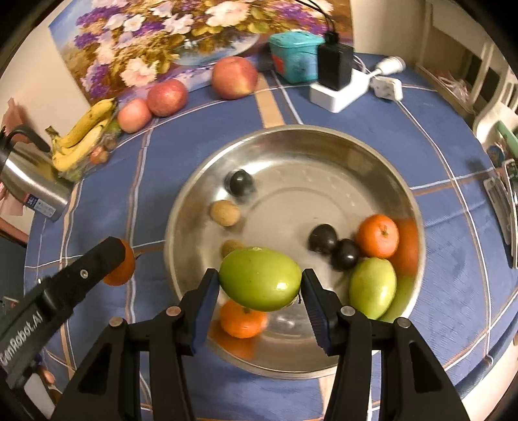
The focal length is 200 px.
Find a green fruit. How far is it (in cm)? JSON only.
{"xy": [261, 279], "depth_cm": 9.9}
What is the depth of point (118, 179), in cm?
26.1
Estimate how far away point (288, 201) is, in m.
0.195
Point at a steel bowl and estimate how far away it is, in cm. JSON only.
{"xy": [313, 176], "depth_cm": 19.8}
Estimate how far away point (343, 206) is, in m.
0.182
